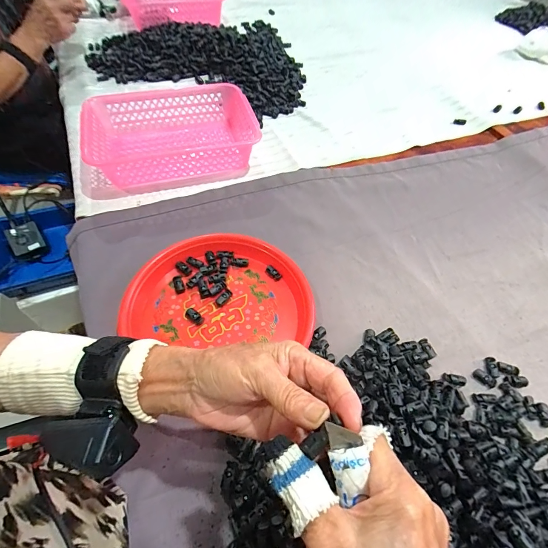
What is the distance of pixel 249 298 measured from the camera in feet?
1.60

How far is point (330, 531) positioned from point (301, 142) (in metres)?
0.70

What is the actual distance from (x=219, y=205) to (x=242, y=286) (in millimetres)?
184

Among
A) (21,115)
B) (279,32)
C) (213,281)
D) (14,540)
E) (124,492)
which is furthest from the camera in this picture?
(279,32)

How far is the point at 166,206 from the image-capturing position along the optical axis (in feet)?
1.93

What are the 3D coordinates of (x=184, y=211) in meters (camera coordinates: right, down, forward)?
(-0.160, -0.112, 0.586)

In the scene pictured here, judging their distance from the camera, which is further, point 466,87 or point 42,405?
point 466,87

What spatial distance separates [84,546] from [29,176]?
98.0 centimetres

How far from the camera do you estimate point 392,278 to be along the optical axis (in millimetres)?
526

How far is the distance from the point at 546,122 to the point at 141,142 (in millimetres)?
960

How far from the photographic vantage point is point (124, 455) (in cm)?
22.8

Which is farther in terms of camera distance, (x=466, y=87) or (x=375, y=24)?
(x=375, y=24)

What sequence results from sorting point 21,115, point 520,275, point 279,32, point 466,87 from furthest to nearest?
point 279,32
point 466,87
point 21,115
point 520,275

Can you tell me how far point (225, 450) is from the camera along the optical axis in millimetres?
376

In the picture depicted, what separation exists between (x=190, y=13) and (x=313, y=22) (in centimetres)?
40.2

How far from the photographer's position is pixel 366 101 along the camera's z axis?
81.8 centimetres

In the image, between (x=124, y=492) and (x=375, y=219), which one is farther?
(x=375, y=219)

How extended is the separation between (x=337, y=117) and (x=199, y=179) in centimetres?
37.6

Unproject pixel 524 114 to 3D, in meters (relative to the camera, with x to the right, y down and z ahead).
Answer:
(0.628, -0.399, 0.821)

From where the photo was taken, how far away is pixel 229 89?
688mm

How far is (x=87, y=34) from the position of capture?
1019 mm

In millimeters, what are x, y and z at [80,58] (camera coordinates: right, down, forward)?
(-531, -591, 898)

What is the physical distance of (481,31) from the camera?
43.47 inches
